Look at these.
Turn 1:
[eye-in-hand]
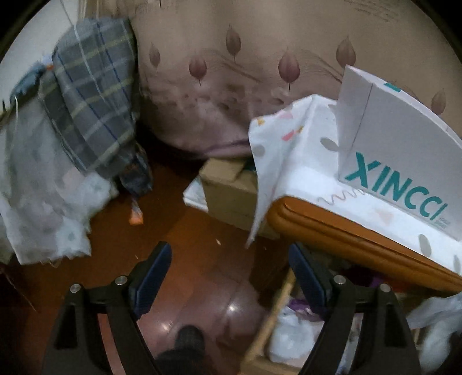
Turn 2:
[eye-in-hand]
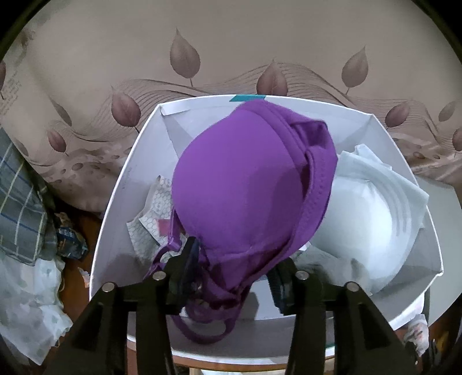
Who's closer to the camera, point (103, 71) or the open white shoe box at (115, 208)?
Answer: the open white shoe box at (115, 208)
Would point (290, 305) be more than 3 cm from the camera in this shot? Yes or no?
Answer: yes
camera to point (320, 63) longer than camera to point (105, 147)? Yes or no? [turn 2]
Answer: no
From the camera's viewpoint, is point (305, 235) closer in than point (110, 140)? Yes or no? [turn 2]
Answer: yes
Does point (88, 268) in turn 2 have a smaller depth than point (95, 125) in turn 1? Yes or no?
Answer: no
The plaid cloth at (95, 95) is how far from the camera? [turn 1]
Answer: ~47.1 cm
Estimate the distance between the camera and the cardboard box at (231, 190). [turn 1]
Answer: ~53.7 cm
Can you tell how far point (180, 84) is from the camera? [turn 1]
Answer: ~49.7 cm
